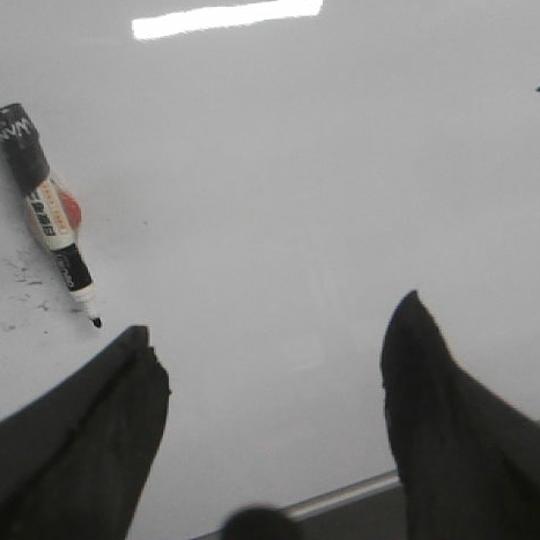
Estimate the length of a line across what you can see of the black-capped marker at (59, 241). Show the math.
True size ≈ 13.0 cm
Edges: (6, 107), (90, 320)
Size in pixels = sqrt((90 - 6)^2 + (320 - 107)^2) = 229 px
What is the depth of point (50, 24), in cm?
30.6
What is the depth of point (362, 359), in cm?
43.5
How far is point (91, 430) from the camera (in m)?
0.08
